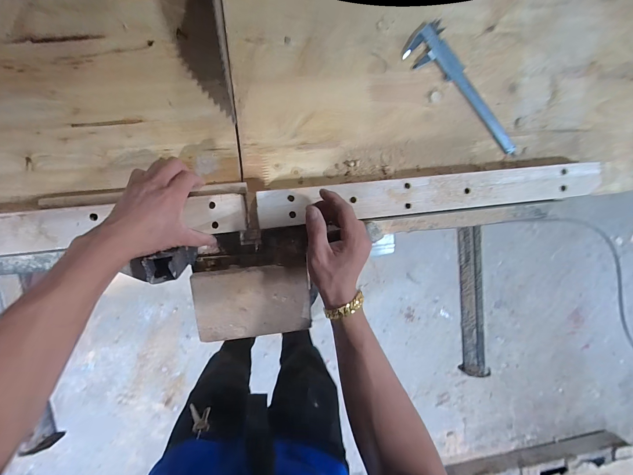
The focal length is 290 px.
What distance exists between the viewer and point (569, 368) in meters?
1.396

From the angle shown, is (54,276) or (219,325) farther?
(219,325)

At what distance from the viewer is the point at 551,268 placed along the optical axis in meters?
1.355

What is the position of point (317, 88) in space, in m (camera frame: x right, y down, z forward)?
(0.001, -0.210, 0.403)

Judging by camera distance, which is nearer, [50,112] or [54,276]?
[54,276]

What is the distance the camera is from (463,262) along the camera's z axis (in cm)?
54.3

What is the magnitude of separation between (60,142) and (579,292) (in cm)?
192.6

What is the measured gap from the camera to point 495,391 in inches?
51.83

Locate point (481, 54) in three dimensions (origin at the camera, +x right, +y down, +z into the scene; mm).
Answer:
(249, -277, 431)

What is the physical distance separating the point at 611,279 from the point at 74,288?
6.545 feet

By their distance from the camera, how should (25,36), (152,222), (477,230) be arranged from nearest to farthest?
(152,222) → (25,36) → (477,230)

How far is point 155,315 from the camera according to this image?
3.688 feet

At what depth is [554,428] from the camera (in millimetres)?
1323

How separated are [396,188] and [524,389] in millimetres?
1510

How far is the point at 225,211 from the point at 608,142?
64.3cm

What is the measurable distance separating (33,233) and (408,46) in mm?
553

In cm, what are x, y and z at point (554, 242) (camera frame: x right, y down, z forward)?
(112.0, 2.1, 134.2)

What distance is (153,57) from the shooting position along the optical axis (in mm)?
372

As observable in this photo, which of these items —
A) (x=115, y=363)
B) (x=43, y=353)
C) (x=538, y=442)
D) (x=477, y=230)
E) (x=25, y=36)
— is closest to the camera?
(x=43, y=353)

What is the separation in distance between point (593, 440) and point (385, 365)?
1717 mm

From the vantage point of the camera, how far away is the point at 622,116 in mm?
482

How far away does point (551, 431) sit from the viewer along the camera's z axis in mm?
1316

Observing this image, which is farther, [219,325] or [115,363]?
[115,363]
